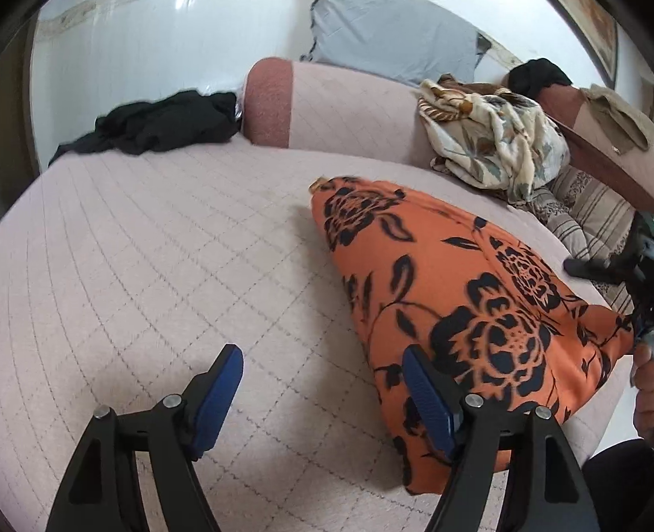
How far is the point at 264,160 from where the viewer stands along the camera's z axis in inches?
15.34

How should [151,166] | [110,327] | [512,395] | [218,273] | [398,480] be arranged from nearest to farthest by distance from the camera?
[512,395], [398,480], [110,327], [218,273], [151,166]

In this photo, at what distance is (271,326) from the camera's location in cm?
17.0

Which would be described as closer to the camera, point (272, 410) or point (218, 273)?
point (272, 410)

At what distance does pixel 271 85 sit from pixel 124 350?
0.546 metres

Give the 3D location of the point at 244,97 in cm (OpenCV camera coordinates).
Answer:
(-18.1, -38.0, 47.6)

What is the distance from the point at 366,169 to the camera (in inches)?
17.80

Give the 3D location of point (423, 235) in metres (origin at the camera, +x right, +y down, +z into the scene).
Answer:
(0.062, -0.020, 0.160)

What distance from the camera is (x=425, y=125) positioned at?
0.513 metres

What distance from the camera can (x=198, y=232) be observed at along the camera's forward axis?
0.735ft

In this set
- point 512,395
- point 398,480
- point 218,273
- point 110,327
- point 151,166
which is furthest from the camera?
point 151,166

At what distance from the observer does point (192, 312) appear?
161mm

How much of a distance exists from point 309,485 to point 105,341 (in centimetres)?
15.5

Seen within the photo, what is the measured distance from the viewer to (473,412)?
64 mm

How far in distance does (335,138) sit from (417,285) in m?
0.472

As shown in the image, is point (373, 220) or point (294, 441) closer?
point (294, 441)

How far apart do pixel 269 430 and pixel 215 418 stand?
0.181 ft

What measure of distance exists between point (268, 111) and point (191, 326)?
480 mm

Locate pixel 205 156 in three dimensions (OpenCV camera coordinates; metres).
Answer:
(-0.194, -0.178, 0.361)

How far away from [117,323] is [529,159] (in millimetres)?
699

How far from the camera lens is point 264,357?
15.1 cm

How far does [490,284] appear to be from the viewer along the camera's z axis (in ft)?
0.415
